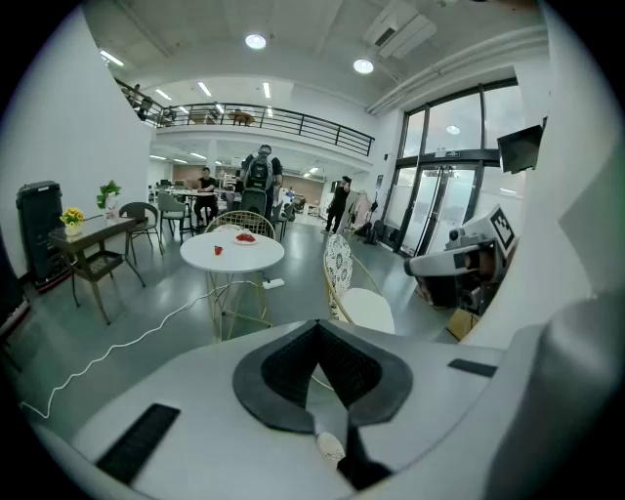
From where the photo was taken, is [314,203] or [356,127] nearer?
[356,127]

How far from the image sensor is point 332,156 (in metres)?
4.316

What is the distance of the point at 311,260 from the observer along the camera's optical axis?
2.391 meters

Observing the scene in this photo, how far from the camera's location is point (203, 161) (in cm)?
377.6

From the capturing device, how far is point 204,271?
1.466 m

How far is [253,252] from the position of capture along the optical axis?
675 millimetres

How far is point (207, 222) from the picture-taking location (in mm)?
2880

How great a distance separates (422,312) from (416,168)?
3.441 metres

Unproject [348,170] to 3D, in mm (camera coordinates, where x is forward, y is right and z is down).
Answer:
(4983, 1256, -2854)

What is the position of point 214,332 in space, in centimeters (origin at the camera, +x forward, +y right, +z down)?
(84.9, -70.8, 60.3)

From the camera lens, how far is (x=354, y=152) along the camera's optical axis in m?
4.302

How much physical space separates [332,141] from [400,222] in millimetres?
3376

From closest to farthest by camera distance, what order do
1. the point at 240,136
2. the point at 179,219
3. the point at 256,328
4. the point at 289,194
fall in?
the point at 256,328, the point at 179,219, the point at 240,136, the point at 289,194

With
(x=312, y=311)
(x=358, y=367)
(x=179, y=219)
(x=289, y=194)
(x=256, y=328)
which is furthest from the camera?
(x=289, y=194)

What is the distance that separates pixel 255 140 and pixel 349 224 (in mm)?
4068

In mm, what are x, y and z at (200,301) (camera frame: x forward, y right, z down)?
(1070, -994, 470)

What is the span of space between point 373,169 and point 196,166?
5911 millimetres

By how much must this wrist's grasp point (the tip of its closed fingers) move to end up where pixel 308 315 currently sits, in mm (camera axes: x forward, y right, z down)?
(1147, -60, 559)

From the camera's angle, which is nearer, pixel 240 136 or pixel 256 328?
pixel 256 328

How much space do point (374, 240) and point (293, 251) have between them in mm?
2615

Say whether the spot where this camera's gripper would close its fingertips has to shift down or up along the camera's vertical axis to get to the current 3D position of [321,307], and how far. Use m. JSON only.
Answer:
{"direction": "down", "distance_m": 0.535}

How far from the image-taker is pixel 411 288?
207.0cm

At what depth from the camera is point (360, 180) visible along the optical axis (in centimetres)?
496.2

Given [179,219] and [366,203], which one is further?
[366,203]

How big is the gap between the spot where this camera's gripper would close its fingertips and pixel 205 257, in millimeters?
612

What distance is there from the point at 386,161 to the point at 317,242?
3284 millimetres

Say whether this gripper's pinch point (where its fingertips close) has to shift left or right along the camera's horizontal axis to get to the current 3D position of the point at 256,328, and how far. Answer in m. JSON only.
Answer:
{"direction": "left", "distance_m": 0.442}
